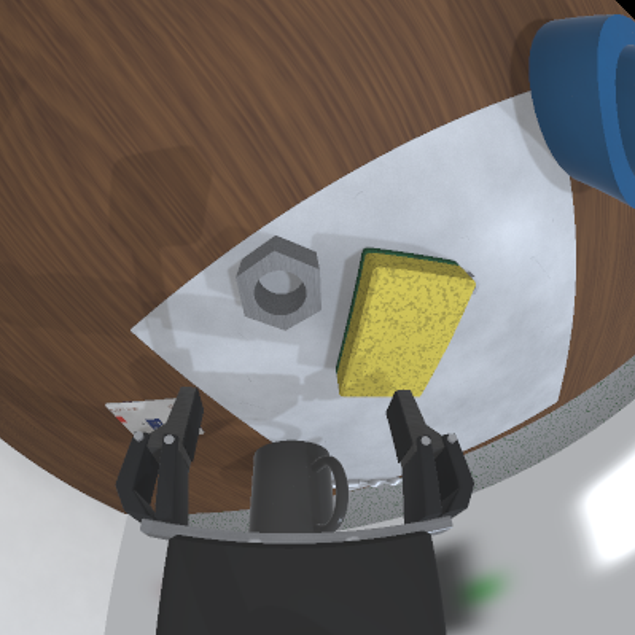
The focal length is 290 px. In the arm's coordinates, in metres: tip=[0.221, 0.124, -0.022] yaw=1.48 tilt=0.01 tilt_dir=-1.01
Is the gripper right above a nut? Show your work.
Nut: pixel (277, 303)
Going straight down, the gripper lands at: (296, 343)
Offset right in the picture ≈ -0.011 m
Offset up in the picture ≈ 0.036 m
Picture right, in the arm's axes = (cos(yaw), sin(yaw)) = (cos(1.48), sin(1.48)) = (0.091, 0.996)
Picture up, in the arm's axes = (-sin(yaw), cos(yaw)) = (-0.996, 0.091)
Move = offset right × picture right + offset up × picture up = -0.011 × (0.091, 0.996) + 0.036 × (-0.996, 0.091) = (-0.037, -0.008) m
Goal = tip + move = (0.221, 0.124) + (-0.037, -0.008) = (0.184, 0.116) m
Length of the move = √((-0.037)² + (-0.008)²) = 0.038 m
Lined up (within 0.02 m)? 0.038 ≥ 0.02, so no
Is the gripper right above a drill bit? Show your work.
Drill bit: pixel (373, 481)
Going straight down, the gripper lands at: (296, 343)
Offset right in the picture ≈ 0.109 m
Offset up in the picture ≈ -0.220 m
Picture right, in the arm's axes = (cos(yaw), sin(yaw)) = (cos(1.48), sin(1.48)) = (0.091, 0.996)
Picture up, in the arm's axes = (-sin(yaw), cos(yaw)) = (-0.996, 0.091)
Move = offset right × picture right + offset up × picture up = 0.109 × (0.091, 0.996) + (-0.220) × (-0.996, 0.091) = (0.229, 0.089) m
Goal = tip + move = (0.221, 0.124) + (0.229, 0.089) = (0.450, 0.213) m
Length of the move = √(0.229² + 0.089²) = 0.246 m
Lined up (within 0.02 m)? 0.246 ≥ 0.02, so no
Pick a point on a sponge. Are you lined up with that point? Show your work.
Sponge: pixel (400, 322)
Going straight down, the gripper lands at: (296, 343)
Offset right in the picture ≈ 0.051 m
Offset up in the picture ≈ 0.039 m
Picture right, in the arm's axes = (cos(yaw), sin(yaw)) = (cos(1.48), sin(1.48)) = (0.091, 0.996)
Picture up, in the arm's axes = (-sin(yaw), cos(yaw)) = (-0.996, 0.091)
Move = offset right × picture right + offset up × picture up = 0.051 × (0.091, 0.996) + 0.039 × (-0.996, 0.091) = (-0.034, 0.054) m
Goal = tip + move = (0.221, 0.124) + (-0.034, 0.054) = (0.187, 0.178) m
Length of the move = √((-0.034)² + 0.054²) = 0.064 m
Lined up (within 0.02 m)? 0.064 ≥ 0.02, so no
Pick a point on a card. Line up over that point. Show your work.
Card: pixel (144, 414)
Going straight down, the gripper lands at: (296, 343)
Offset right in the picture ≈ -0.133 m
Offset up in the picture ≈ -0.091 m
Picture right, in the arm's axes = (cos(yaw), sin(yaw)) = (cos(1.48), sin(1.48)) = (0.091, 0.996)
Picture up, in the arm's axes = (-sin(yaw), cos(yaw)) = (-0.996, 0.091)
Move = offset right × picture right + offset up × picture up = -0.133 × (0.091, 0.996) + (-0.091) × (-0.996, 0.091) = (0.079, -0.141) m
Goal = tip + move = (0.221, 0.124) + (0.079, -0.141) = (0.300, -0.017) m
Length of the move = √(0.079² + (-0.141)²) = 0.162 m
Lined up already (within 0.02 m)? 0.162 ≥ 0.02, so no
